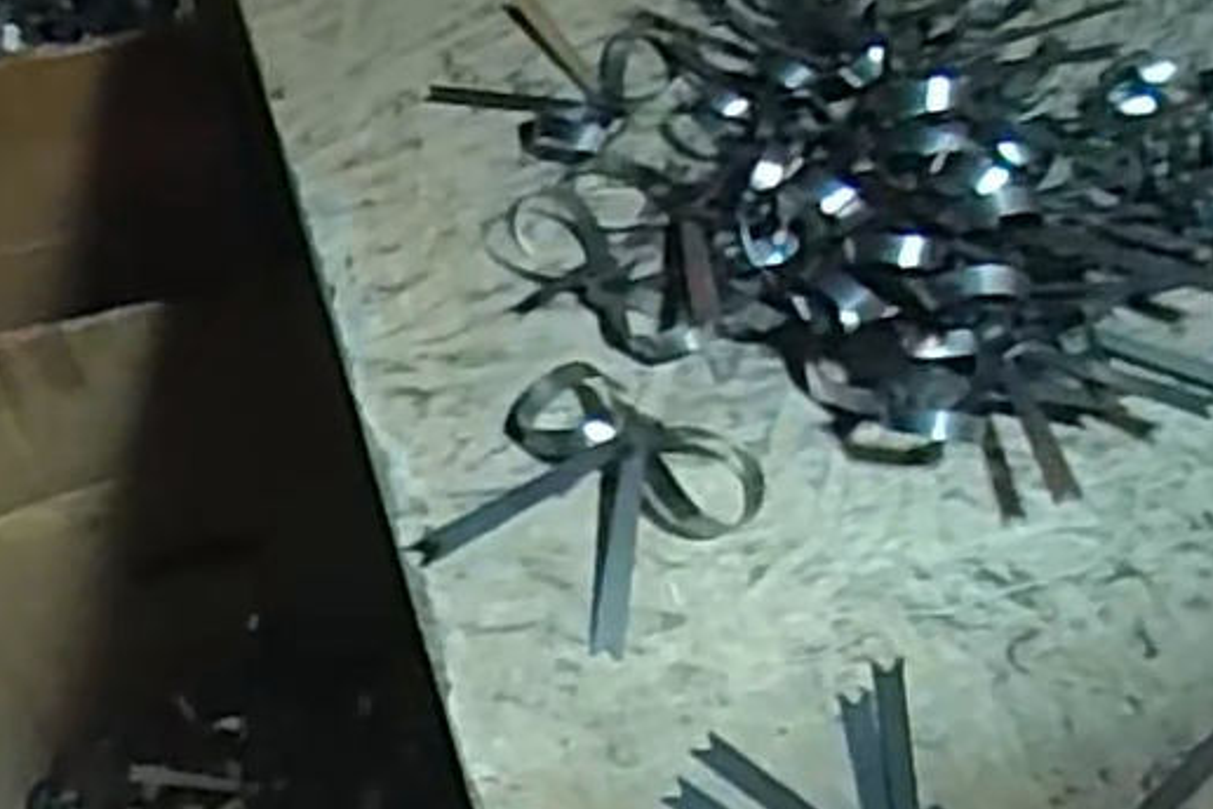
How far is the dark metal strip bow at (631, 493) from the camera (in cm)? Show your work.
Opposite edges: (518, 395), (752, 521)
Actual size ~ 8.8 cm
Size in the image = sqrt((752 - 518)**2 + (521 - 395)**2) = 266 px
Focal length ~ 1620 px
Distance from the camera = focal length * actual size / size in the image = 1620 * 8.8 / 266 = 53.6 cm
